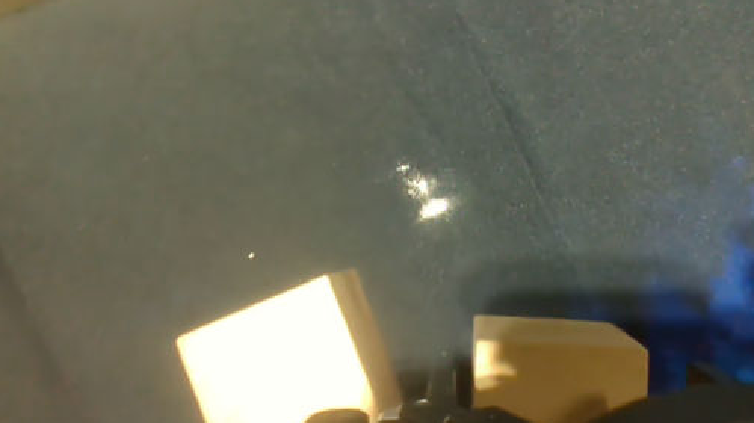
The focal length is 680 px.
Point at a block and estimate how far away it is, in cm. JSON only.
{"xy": [559, 367], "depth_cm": 23.6}
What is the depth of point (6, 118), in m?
0.304
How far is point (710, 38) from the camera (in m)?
0.302
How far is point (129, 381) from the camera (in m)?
0.298
